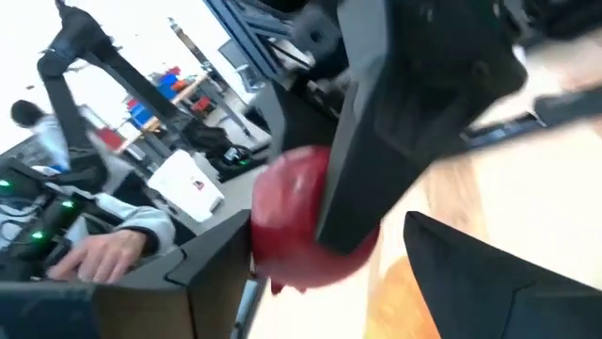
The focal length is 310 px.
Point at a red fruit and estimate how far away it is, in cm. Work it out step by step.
Position in the image: (293, 226)
Opposite edges: (267, 169), (338, 280)
Apparent size = √((338 - 267)² + (280 - 169)²) = 132 px
Physical size ≈ 4.2 cm
Distance = focal length × physical size / apparent size = 310 × 4.2 / 132 = 9.9 cm
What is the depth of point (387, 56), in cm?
8.5
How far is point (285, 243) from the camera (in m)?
0.091
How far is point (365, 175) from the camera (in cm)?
9.1
